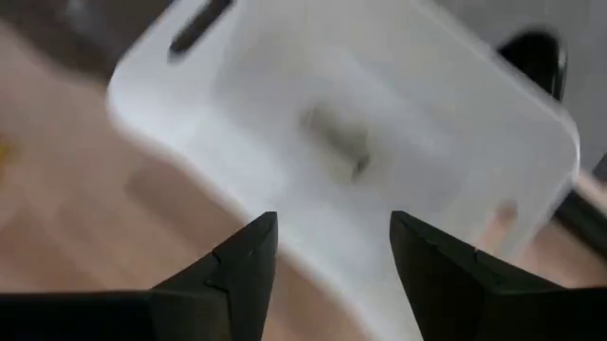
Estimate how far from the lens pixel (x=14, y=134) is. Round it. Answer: 21 centimetres from the camera.
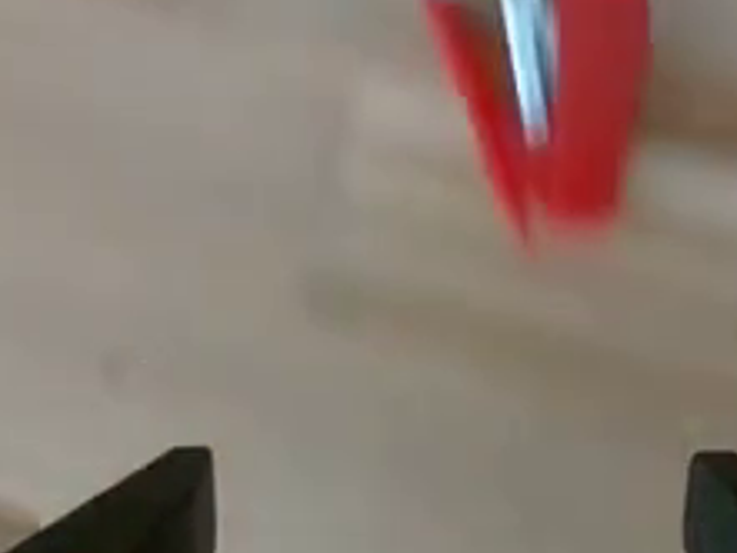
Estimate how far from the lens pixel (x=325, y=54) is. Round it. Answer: 17 centimetres from the camera.
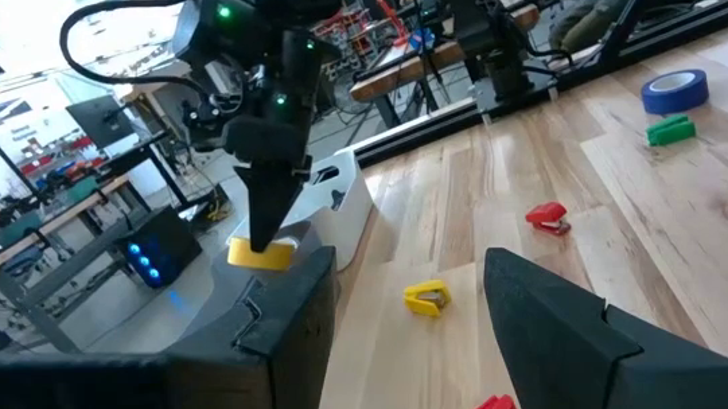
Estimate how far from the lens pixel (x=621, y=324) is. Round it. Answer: 7 centimetres from the camera.
